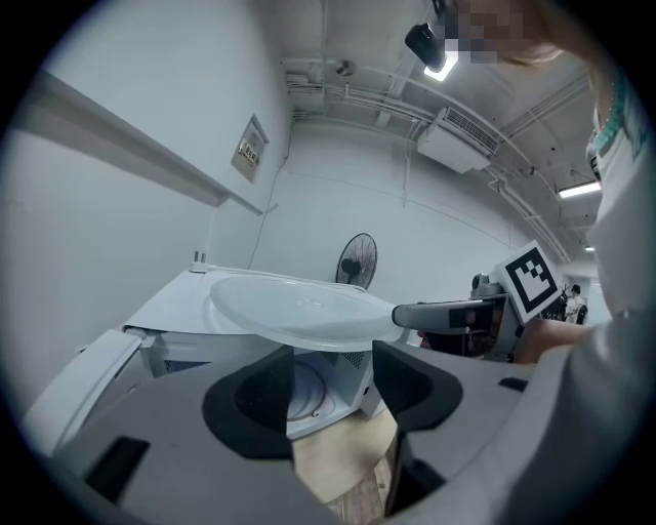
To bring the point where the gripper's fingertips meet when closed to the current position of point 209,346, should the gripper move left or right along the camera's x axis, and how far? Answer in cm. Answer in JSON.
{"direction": "left", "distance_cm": 10.9}

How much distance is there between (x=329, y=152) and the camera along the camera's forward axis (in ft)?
6.06

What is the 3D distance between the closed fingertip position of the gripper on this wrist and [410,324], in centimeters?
9.5

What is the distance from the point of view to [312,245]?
188.2 centimetres

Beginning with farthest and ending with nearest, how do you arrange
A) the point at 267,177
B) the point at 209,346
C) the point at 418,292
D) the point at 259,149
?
the point at 418,292
the point at 267,177
the point at 259,149
the point at 209,346

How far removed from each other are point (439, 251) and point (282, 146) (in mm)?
2621

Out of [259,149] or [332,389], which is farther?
[259,149]

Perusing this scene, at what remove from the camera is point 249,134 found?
1.09m

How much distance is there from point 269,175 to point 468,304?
2114mm

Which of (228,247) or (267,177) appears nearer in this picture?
(228,247)

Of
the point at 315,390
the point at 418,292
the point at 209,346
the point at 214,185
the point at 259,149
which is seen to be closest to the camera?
the point at 209,346

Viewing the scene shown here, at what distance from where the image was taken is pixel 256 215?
1.73 metres

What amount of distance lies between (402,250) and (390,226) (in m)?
0.36

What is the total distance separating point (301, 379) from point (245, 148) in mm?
1730

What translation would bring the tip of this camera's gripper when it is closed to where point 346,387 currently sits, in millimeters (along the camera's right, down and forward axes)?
(27, 194, 162)

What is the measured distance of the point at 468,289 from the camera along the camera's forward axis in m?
2.01

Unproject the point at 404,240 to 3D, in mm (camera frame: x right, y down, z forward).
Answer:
(993, -354, 1940)

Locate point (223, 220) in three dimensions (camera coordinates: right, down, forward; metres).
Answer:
(-0.970, -0.422, 1.230)

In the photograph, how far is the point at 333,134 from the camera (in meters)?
1.82

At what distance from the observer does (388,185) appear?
74.80 inches

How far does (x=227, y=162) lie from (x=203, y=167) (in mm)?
256

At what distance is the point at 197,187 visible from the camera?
0.88 m

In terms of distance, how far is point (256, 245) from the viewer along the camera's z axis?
1.84 m

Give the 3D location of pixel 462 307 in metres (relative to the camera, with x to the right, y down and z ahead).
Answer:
(0.135, 0.041, 0.127)

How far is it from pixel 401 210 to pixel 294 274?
163.8 cm

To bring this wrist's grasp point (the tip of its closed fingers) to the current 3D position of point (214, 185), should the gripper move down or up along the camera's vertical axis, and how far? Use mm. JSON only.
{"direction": "up", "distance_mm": 706}
